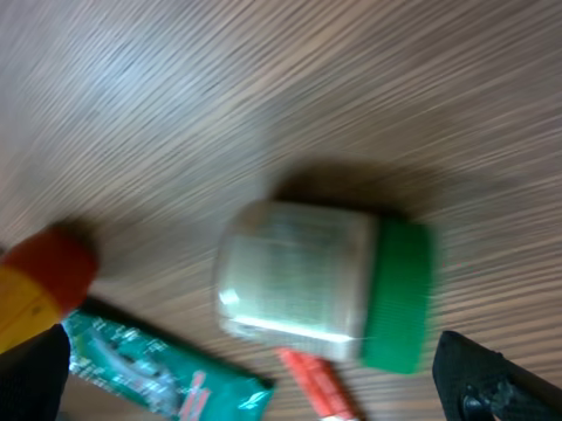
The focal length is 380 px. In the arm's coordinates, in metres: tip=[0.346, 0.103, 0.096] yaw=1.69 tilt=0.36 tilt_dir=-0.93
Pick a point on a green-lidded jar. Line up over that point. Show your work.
Green-lidded jar: pixel (323, 268)
Where the gripper would land: (324, 159)
Gap right in the picture ~ 0.011 m
Gap up in the picture ~ -0.025 m
Picture right, in the arm's axes = (cos(yaw), sin(yaw)) = (cos(1.69), sin(1.69)) = (-0.119, 0.993)
Picture up, in the arm's axes = (-sin(yaw), cos(yaw)) = (-0.993, -0.119)
Move = gap right * picture right + gap up * picture up = 0.011 * (-0.119, 0.993) + (-0.025) * (-0.993, -0.119) = (0.024, 0.014) m
New position = tip + move = (0.346, 0.103) + (0.024, 0.014) = (0.370, 0.117) m
Distance to move = sqrt(0.024**2 + 0.014**2) = 0.028 m
Already lined up (within 0.02 m)? 0.028 >= 0.02, so no
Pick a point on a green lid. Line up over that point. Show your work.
Green lid: pixel (402, 274)
Where the gripper would land: (324, 159)
Gap right in the picture ~ 0.041 m
Gap up in the picture ~ -0.024 m
Picture right, in the arm's axes = (cos(yaw), sin(yaw)) = (cos(1.69), sin(1.69)) = (-0.119, 0.993)
Picture up, in the arm's axes = (-sin(yaw), cos(yaw)) = (-0.993, -0.119)
Move = gap right * picture right + gap up * picture up = 0.041 * (-0.119, 0.993) + (-0.024) * (-0.993, -0.119) = (0.019, 0.044) m
New position = tip + move = (0.346, 0.103) + (0.019, 0.044) = (0.365, 0.147) m
Distance to move = sqrt(0.019**2 + 0.044**2) = 0.048 m
Already lined up (within 0.02 m)? 0.048 >= 0.02, so no
